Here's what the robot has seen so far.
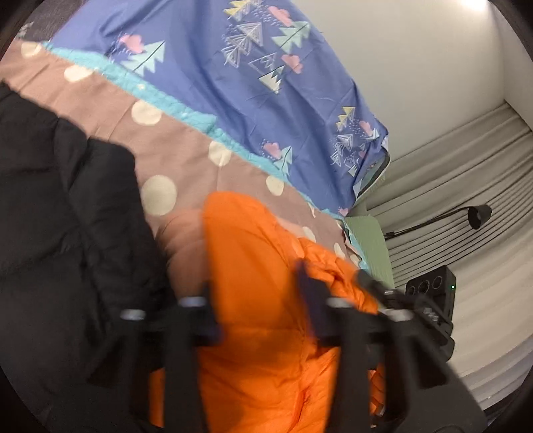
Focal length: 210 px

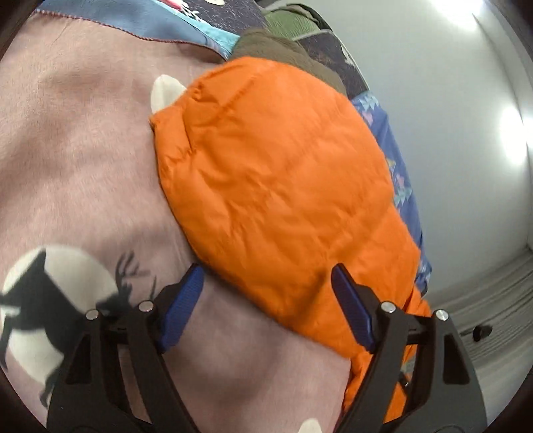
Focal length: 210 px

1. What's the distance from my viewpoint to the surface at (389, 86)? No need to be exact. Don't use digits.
eighty-eight centimetres
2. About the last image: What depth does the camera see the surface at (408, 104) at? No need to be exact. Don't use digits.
eighty-eight centimetres
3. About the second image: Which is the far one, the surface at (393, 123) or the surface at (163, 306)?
the surface at (393, 123)
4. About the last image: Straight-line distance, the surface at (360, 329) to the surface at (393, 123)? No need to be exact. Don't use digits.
one hundred twenty-six centimetres
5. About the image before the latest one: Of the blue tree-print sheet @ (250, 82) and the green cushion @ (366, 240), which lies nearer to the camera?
the blue tree-print sheet
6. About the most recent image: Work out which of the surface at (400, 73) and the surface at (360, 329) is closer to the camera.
the surface at (360, 329)
